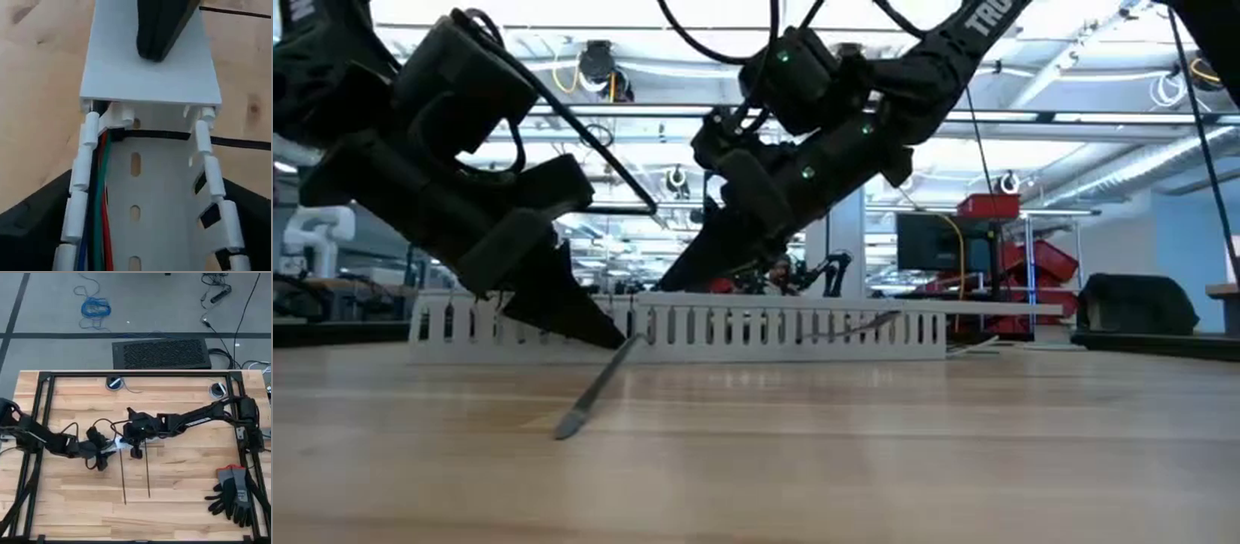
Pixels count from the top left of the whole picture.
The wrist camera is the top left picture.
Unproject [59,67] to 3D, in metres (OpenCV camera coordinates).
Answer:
(-0.053, -0.047, 0.165)

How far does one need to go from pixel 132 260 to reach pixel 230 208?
5.1cm

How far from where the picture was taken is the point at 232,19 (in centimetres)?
21.3

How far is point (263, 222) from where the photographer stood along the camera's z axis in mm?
65

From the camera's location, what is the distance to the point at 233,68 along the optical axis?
0.584ft

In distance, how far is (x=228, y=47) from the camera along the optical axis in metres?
0.191

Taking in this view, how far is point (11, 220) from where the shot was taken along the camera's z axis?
5.9 cm

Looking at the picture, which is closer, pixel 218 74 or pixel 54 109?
pixel 54 109

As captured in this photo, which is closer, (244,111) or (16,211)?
(16,211)

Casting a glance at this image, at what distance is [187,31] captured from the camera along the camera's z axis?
11.7 cm

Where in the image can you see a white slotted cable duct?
[154,188]

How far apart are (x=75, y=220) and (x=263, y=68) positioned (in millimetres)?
171

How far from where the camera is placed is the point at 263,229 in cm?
6.5

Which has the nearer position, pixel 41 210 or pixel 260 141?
pixel 41 210

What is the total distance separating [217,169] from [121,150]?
0.054m

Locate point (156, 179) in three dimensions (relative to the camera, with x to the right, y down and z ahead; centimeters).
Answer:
(1.0, 2.2, 12.1)

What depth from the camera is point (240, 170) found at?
13.3cm
